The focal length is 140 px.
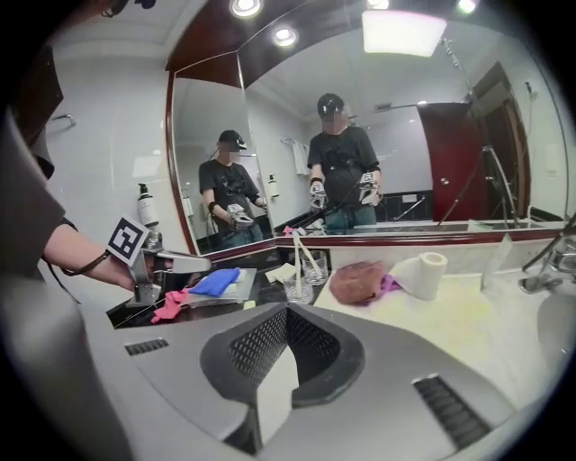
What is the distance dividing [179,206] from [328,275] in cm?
66.9

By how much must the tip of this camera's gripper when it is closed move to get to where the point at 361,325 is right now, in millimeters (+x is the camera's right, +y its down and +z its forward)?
(49, 1, -41)

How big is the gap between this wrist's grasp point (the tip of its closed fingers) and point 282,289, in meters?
0.361

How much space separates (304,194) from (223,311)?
1315 millimetres

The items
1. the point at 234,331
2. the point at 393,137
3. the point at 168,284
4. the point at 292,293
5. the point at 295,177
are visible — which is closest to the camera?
the point at 234,331

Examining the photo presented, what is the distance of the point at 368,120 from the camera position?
161.1cm

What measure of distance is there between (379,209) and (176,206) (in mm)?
2703

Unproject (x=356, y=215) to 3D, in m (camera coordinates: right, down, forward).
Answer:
(0.491, -0.133, 0.932)

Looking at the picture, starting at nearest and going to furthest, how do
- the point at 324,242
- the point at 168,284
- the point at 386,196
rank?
the point at 168,284
the point at 324,242
the point at 386,196

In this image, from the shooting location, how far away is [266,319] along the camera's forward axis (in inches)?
2.99

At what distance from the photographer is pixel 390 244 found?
13.31 inches

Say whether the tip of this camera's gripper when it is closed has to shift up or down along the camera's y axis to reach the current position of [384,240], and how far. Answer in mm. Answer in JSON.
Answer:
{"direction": "up", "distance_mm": 32}

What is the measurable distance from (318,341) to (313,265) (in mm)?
364

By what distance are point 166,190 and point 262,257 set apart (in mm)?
512

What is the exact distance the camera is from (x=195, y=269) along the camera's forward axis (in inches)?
8.73

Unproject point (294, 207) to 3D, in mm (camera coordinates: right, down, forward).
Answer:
(44, -249, 1273)

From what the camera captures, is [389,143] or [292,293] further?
[389,143]

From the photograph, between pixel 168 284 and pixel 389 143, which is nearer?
pixel 168 284

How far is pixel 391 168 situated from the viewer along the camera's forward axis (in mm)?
1768

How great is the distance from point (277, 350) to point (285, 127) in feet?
5.313

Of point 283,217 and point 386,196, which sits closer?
point 283,217

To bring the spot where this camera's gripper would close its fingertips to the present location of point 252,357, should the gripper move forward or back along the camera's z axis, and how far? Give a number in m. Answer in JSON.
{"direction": "back", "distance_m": 0.046}

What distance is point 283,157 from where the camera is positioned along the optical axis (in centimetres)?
113.1

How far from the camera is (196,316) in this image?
0.353 m

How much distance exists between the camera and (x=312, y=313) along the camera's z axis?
83mm

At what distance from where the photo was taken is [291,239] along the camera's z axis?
53.2 cm

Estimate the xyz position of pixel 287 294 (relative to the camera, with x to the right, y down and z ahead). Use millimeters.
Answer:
(-7, 172, 361)
